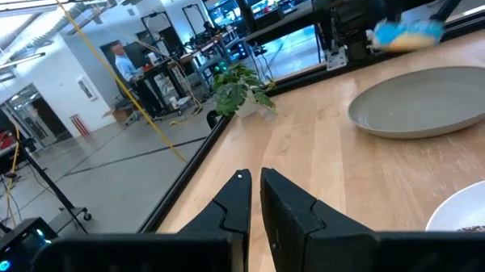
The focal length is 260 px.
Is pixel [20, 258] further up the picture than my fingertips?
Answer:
no
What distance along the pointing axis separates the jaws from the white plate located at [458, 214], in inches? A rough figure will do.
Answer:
4
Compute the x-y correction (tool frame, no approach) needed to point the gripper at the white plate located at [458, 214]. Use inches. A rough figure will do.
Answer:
8 right and 4 down
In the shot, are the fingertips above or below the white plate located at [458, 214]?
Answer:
above
